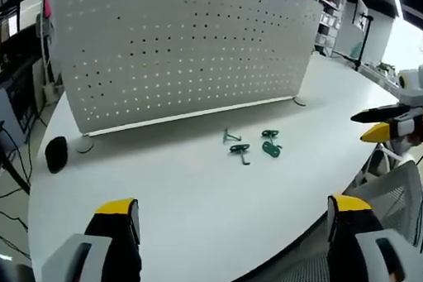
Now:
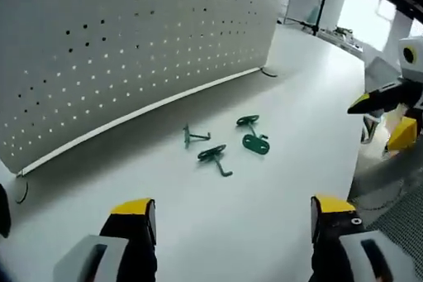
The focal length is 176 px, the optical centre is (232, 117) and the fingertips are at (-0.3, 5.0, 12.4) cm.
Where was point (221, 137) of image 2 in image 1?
[248, 140]
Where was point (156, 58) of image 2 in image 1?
[205, 70]
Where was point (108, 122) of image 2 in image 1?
[166, 116]
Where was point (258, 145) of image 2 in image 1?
[272, 150]
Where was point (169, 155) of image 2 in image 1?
[210, 144]
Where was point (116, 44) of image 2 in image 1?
[177, 56]
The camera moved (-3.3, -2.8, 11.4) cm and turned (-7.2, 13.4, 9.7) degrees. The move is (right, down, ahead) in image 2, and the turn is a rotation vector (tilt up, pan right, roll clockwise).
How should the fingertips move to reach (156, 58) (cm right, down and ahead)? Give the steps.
In image 1: (205, 70)
Lens distortion: too large to triangulate
Estimated depth ~ 26.1 cm
Right of the camera ~ -12.6 cm
Down from the camera ~ -9.9 cm
From the fingertips = (right, down, depth) - fingertips = (-12.6, -9.9, 26.1) - (-0.3, 5.0, 12.4) = (-12.3, -14.9, 13.7) cm
Between the fingers? no
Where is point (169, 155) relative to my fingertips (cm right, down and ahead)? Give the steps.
In image 1: (210, 144)
Lens distortion: too large to triangulate
Estimated depth ~ 24.4 cm
Right of the camera ~ -9.2 cm
Down from the camera ~ 5.5 cm
From the fingertips = (right, down, depth) - fingertips = (-9.2, 5.5, 24.4) - (-0.3, 5.0, 12.4) = (-8.9, 0.5, 12.0) cm
Between the fingers? no
